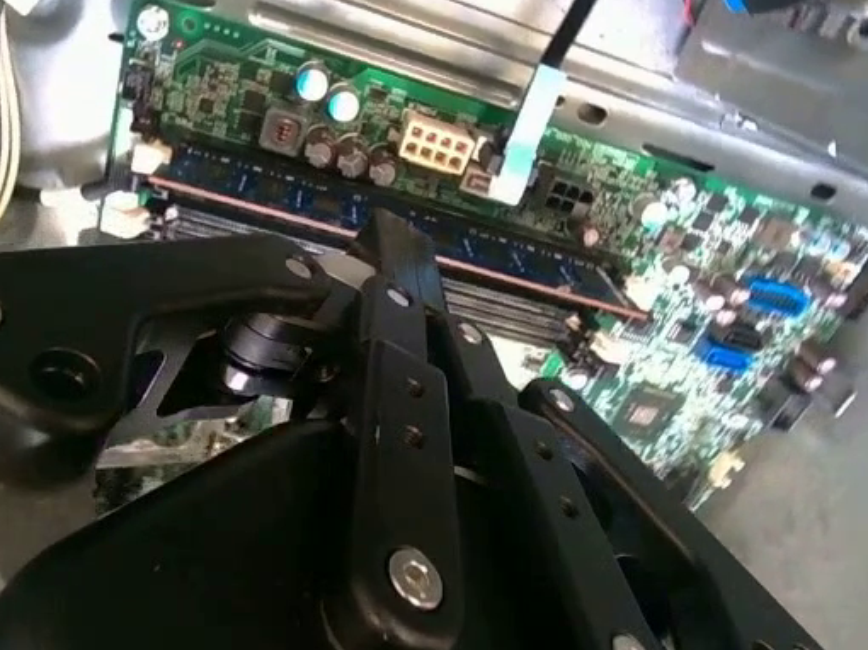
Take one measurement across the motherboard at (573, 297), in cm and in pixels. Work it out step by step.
Actual size ~ 24.5 cm
Edge pixels: (114, 152), (852, 386)
Size in pixels = sqrt((852 - 114)**2 + (386 - 152)**2) = 774 px
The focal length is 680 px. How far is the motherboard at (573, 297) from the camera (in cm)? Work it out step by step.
Distance from the camera = focal length * actual size / size in pixels = 680 * 24.5 / 774 = 21.5 cm
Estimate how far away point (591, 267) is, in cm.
19.9
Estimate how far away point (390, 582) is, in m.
0.061
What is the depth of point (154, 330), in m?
0.085
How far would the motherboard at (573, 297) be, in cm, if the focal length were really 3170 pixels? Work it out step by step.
Distance from the camera = focal length * actual size / size in pixels = 3170 * 24.5 / 774 = 100.3 cm
